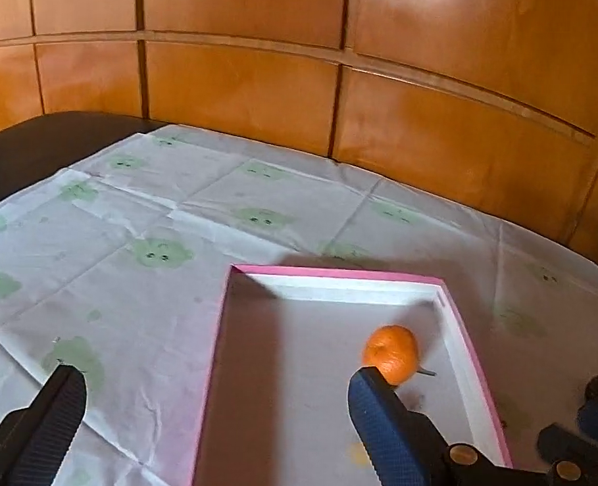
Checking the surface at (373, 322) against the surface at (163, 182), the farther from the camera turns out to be the surface at (163, 182).
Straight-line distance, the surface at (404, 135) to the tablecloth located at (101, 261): 17 inches.
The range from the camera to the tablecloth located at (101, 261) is 14 inches.
